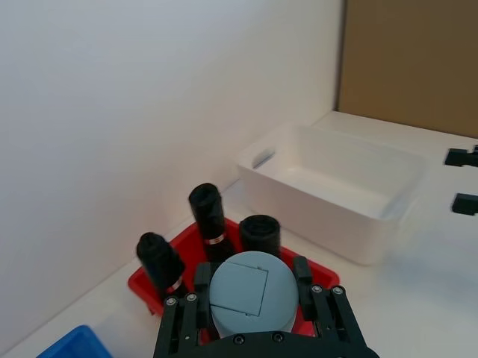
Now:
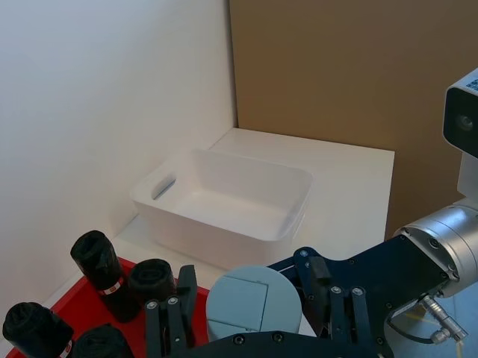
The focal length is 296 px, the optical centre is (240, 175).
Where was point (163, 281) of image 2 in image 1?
[272, 236]
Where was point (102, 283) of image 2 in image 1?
[208, 233]
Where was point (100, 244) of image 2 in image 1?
[213, 196]
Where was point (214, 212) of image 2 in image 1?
[310, 189]
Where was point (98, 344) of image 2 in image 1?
hidden
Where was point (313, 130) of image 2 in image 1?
[426, 118]
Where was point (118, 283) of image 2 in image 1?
[222, 235]
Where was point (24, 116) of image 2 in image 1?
[158, 76]
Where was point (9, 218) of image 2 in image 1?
[137, 165]
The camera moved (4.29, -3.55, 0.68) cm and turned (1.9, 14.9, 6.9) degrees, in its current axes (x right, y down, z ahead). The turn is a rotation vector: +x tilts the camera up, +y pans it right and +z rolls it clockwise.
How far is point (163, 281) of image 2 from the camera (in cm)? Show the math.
In image 1: (272, 236)
Lens distortion: small
Corrected for the turn = (272, 236) rotated by (-1.9, -14.9, -6.9) degrees = (203, 247)
Parallax in x = 203 − 163 = 40 px
Pixels from centre = 203 − 240 = -37 px
Depth = (focal length × move right − pixels from centre × move ahead) ÷ parallax = (296 × 4.29 − (-37) × 0.68) ÷ 40 = (1269.84 − (-25.16)) ÷ 40 = 1295 ÷ 40 = 32.4 cm
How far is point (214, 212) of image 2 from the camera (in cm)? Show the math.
In image 1: (310, 189)
Lens distortion: small
Corrected for the turn = (310, 189) rotated by (-1.9, -14.9, -6.9) degrees = (234, 195)
Parallax in x = 234 − 214 = 20 px
Pixels from centre = 234 − 240 = -6 px
Depth = (focal length × move right − pixels from centre × move ahead) ÷ parallax = (296 × 4.29 − (-6) × 0.68) ÷ 20 = (1269.84 − (-4.08)) ÷ 20 = 1273.92 ÷ 20 = 63.7 cm
